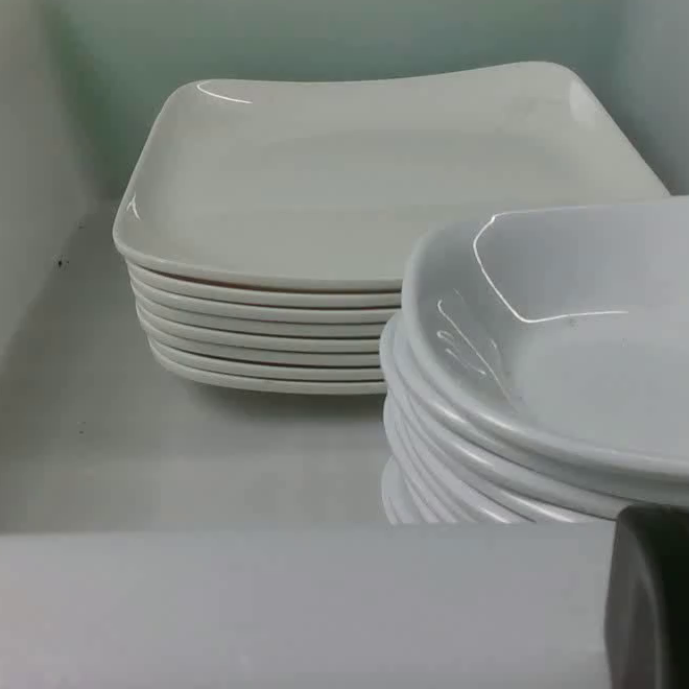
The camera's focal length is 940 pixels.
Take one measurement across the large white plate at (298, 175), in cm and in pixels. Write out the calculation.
True span ≈ 22.6 cm
Edge pixels: (124, 196), (647, 166)
Apparent span = √((647 - 124)² + (196 - 166)²) = 524 px
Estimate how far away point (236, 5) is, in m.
0.557
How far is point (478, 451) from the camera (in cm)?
20.3
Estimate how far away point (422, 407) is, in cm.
21.5
